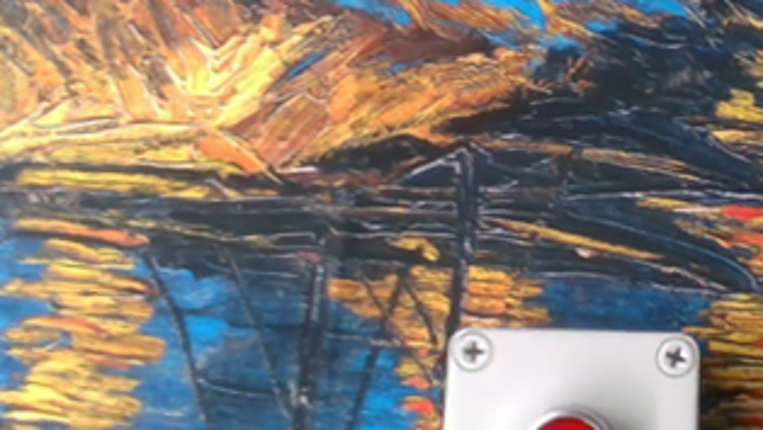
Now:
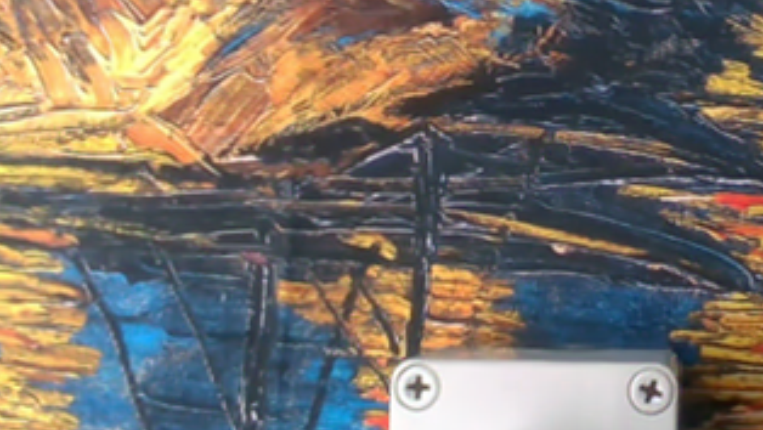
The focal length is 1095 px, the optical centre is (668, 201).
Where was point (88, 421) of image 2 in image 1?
[150, 404]
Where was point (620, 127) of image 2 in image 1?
[640, 146]
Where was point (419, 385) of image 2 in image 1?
[474, 349]
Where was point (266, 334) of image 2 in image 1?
[318, 325]
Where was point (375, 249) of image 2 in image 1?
[419, 251]
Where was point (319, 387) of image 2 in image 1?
[365, 374]
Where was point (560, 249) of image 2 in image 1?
[584, 253]
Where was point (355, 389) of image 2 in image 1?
[397, 377]
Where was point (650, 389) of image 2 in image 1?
[674, 356]
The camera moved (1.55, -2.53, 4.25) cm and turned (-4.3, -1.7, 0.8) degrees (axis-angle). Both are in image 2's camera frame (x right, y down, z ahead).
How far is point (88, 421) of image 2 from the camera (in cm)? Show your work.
In image 1: (150, 404)
Lens distortion: small
Corrected for the turn = (150, 404) rotated by (4.3, 1.7, -0.8) degrees = (197, 325)
Shift in x = 197 - 88 = 109 px
Pixels from centre = 197 - 668 = -471 px
Depth = (focal length * move right - pixels from centre * move ahead) / shift = (1095 * 1.55 - (-471) * 4.25) / 109 = (1697.25 - (-2001.75)) / 109 = 3699 / 109 = 33.9 cm
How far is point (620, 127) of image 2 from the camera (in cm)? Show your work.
In image 1: (640, 146)
Lens distortion: small
Corrected for the turn = (640, 146) rotated by (4.3, 1.7, -0.8) degrees = (671, 63)
Shift in y = 63 - 127 = -64 px
Pixels from centre = 63 - 201 = -138 px
Depth = (focal length * move down - pixels from centre * move ahead) / shift = (1095 * (-2.53) - (-138) * 4.25) / (-64) = (-2770.35 - (-586.5)) / (-64) = -2183.85 / (-64) = 34.1 cm
